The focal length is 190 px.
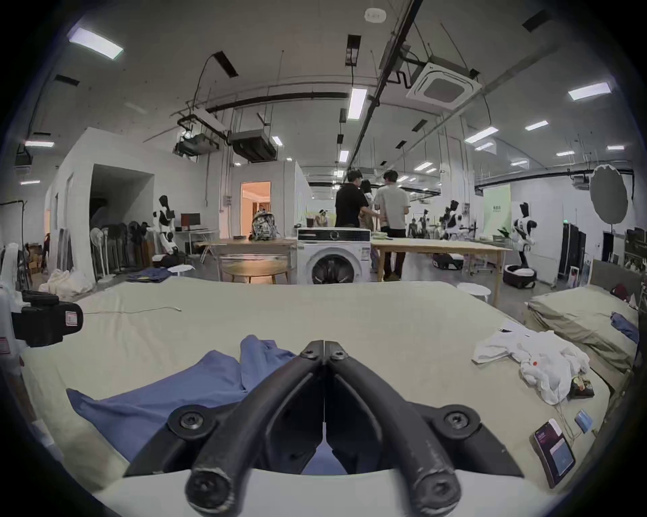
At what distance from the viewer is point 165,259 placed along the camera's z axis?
111.78 inches

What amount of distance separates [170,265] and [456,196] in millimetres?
8032

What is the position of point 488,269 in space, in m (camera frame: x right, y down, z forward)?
(3.809, 0.258, 3.336)

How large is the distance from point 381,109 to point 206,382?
302.78 inches

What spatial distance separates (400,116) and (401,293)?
764.1 cm

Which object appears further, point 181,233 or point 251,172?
point 251,172

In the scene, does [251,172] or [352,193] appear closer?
[352,193]

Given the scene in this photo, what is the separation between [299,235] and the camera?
1.481 meters

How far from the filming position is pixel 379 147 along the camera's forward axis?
8.094m

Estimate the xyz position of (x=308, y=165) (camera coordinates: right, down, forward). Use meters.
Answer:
(-0.701, -4.461, 8.466)

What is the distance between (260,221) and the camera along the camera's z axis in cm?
169.3

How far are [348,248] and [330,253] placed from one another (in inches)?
5.77

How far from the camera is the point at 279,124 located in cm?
634.6

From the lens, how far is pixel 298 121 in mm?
6269

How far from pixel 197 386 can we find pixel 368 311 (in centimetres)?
58.9

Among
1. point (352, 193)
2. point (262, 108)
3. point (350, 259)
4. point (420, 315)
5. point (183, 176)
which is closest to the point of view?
point (420, 315)

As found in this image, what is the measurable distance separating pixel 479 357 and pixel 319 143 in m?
9.380

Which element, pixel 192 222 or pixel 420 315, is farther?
pixel 192 222

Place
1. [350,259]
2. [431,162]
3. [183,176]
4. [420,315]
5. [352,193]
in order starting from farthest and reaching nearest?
[431,162] > [183,176] > [352,193] > [350,259] > [420,315]

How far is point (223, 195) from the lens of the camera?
5613mm

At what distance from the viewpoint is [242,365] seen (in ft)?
1.191

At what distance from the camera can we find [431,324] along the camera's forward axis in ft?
1.814

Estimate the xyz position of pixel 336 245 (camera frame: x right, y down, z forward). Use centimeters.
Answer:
(10.0, -10.1, 147.8)
